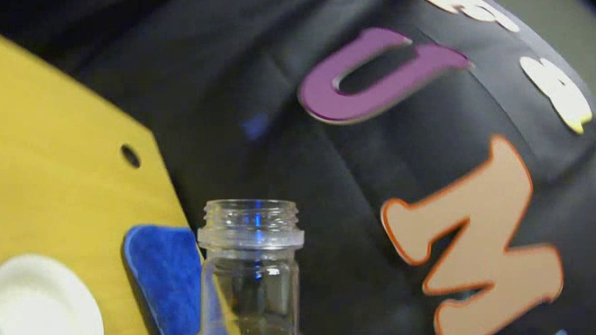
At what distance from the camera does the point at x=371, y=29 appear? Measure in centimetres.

59.7 cm

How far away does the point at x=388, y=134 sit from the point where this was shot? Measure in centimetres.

52.2 cm

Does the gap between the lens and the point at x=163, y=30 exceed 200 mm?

yes

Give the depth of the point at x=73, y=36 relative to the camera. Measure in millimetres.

524 mm

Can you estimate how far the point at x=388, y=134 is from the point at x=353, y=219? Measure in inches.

7.5 in

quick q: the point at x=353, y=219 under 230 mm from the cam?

no

